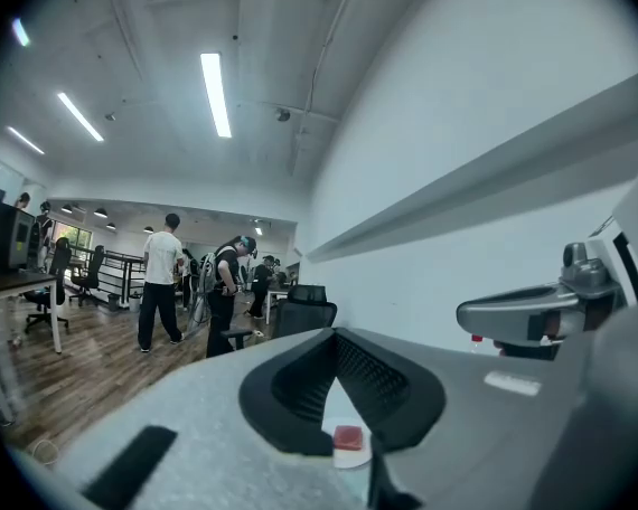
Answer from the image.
what is distance of the surface at <388, 268> to the camera 100 cm.
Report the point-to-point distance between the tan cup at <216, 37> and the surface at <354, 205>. No tan cup in view.
